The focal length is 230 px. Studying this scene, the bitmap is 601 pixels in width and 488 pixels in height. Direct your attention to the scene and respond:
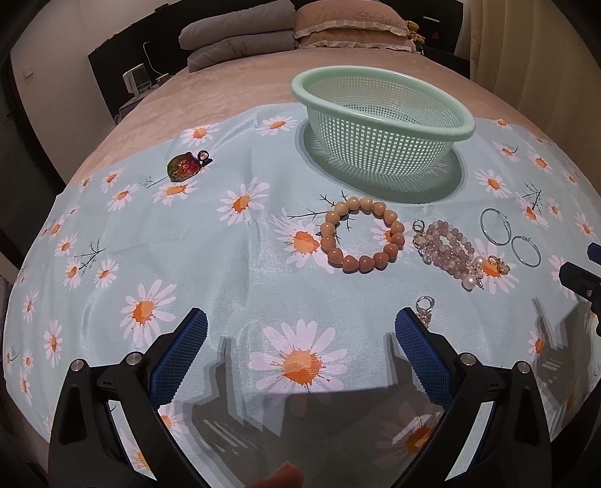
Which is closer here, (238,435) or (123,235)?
(238,435)

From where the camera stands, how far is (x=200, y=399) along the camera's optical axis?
0.380ft

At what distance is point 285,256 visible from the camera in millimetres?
177

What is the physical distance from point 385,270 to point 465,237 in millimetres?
94

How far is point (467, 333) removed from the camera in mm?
126

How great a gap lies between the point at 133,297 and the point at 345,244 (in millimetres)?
189

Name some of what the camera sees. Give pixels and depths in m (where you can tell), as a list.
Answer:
- daisy-print cloth (225, 262): 0.177 m
- mint green mesh basket (381, 128)
- orange bead bracelet (361, 234)
- multicoloured pendant (185, 166): 0.255 m
- small crystal earring (424, 310): 0.143 m

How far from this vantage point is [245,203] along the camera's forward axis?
21.1 centimetres

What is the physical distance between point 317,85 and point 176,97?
584mm

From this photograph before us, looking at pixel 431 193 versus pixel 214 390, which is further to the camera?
pixel 431 193

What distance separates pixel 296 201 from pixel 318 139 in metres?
0.084

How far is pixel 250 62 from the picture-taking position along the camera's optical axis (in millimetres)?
722

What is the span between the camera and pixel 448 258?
6.57 inches

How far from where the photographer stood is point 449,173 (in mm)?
227

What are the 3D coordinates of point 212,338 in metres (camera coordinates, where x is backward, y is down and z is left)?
(-0.140, 0.064, 0.059)

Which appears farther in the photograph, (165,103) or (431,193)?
(165,103)

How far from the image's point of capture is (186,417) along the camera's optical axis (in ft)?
0.352

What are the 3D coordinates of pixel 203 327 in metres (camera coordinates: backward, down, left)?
(-0.106, 0.042, 0.049)
